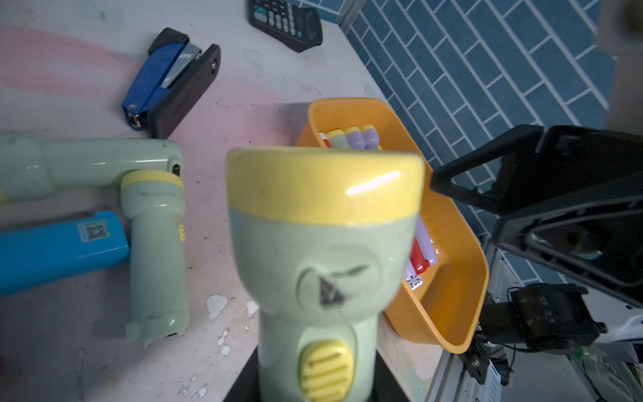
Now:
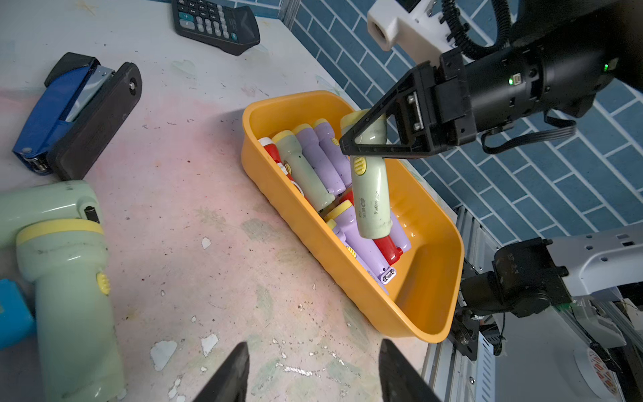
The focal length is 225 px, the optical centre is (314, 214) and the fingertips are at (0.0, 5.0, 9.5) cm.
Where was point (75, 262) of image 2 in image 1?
[163, 209]
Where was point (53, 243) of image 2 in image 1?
[153, 189]
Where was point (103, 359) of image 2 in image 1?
[177, 296]
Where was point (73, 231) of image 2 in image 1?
[167, 182]
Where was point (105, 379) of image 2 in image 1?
[179, 313]
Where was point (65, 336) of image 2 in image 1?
[153, 268]
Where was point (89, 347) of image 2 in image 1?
[169, 283]
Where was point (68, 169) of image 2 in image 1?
[160, 129]
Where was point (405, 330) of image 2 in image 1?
[428, 335]
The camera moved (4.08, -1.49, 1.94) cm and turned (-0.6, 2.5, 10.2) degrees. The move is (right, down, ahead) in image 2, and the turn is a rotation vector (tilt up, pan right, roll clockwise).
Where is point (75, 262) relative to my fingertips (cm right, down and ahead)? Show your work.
Same point in image 1: (163, 209)
Lens distortion: small
Without the rotation = (163, 209) rotated by (0.6, -2.5, -10.2) degrees = (150, 235)
Disparity in x = 150 - 75 = 75 px
Pixels from centre = 150 - 314 = -164 px
Depth = (focal length · move right - pixels from centre · move ahead) / disparity = (225 · 4.08 - (-164) · 1.94) / 75 = (918 - (-318.16)) / 75 = 1236.16 / 75 = 16.5 cm
Right of the camera ≈ -17.6 cm
Down from the camera ≈ 3.3 cm
Offset = (right, down, depth) - fingertips = (-17.6, 3.3, 16.5) - (0.0, 5.0, 9.5) = (-17.6, -1.7, 7.0) cm
Between the fingers? no
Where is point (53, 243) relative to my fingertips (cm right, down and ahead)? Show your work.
Same point in image 1: (153, 189)
Lens distortion: small
Without the rotation = (153, 189) rotated by (0.6, -2.5, -10.2) degrees = (135, 217)
Disparity in x = 135 - 53 = 82 px
Pixels from centre = 135 - 314 = -179 px
Depth = (focal length · move right - pixels from centre · move ahead) / disparity = (225 · 4.08 - (-179) · 1.94) / 82 = (918 - (-347.26)) / 82 = 1265.26 / 82 = 15.4 cm
Right of the camera ≈ -17.9 cm
Down from the camera ≈ 1.8 cm
Offset = (right, down, depth) - fingertips = (-17.9, 1.8, 15.4) - (0.0, 5.0, 9.5) = (-17.9, -3.2, 5.9) cm
Between the fingers? no
